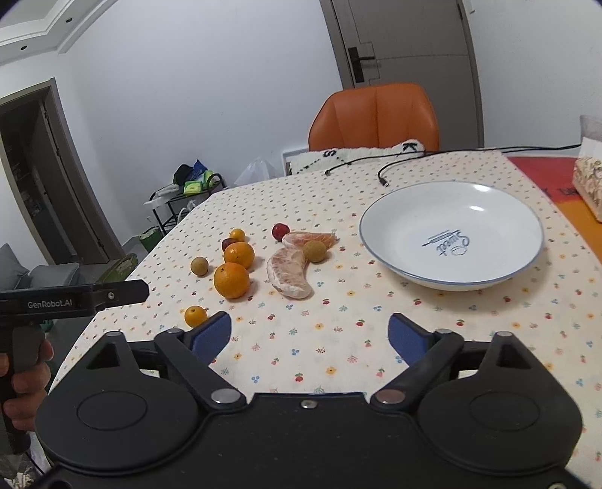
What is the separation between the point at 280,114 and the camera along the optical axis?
1.71 metres

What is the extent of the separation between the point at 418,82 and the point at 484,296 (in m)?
1.69

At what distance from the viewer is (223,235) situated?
1.535 feet

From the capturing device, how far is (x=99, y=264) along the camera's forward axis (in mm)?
2492

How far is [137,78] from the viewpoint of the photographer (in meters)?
1.62

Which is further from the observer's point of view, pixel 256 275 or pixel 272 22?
pixel 272 22

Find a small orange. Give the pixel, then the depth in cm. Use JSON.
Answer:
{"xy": [195, 315], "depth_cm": 27.6}

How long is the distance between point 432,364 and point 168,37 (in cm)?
234.0

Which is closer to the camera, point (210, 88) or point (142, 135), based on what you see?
point (210, 88)

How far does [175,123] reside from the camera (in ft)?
6.00

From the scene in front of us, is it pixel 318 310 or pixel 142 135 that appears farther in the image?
pixel 142 135

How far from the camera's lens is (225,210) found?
56.5cm

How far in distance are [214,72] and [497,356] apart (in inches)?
81.99

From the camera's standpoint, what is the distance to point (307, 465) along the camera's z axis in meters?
0.04

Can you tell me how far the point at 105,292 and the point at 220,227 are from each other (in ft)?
1.13

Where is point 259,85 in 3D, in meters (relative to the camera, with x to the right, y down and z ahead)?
(-0.334, -1.071, 1.610)

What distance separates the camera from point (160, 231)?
211.8 cm

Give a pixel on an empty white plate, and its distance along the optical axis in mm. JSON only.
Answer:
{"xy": [500, 221], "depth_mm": 278}

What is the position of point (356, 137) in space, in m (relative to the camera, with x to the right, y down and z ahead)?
(0.168, -0.403, 0.952)
